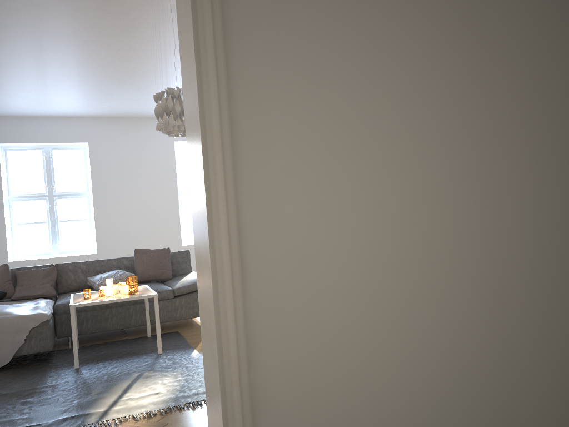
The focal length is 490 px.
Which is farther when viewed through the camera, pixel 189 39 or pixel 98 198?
pixel 98 198

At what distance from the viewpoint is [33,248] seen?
748 centimetres

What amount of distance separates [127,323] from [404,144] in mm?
4184

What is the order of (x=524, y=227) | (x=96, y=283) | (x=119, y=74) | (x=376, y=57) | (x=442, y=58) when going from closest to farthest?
(x=376, y=57), (x=442, y=58), (x=524, y=227), (x=96, y=283), (x=119, y=74)

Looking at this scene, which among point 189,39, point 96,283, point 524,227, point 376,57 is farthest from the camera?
point 96,283

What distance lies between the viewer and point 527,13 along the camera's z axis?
137 cm

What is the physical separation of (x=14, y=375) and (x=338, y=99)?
375 centimetres

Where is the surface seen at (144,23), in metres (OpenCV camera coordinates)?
(-1.19, -1.68, 4.18)

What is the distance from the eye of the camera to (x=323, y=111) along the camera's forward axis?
44.2 inches

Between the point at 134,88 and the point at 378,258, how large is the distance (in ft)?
18.6

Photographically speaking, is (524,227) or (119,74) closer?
(524,227)

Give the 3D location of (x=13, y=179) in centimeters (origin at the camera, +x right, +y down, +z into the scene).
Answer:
(-407, -62, 739)

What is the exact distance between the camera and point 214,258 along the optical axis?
40.3 inches

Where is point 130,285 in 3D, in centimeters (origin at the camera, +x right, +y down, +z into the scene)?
(-130, 54, 417)

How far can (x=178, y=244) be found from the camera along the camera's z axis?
808cm

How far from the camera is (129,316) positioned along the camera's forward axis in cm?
479

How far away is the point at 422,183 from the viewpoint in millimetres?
1227

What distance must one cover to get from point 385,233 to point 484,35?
2.01ft

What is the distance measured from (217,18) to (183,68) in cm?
16

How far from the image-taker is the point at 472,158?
129cm

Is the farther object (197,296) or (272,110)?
(197,296)

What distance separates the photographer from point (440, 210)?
125 cm

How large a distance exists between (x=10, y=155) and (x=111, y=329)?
13.5ft
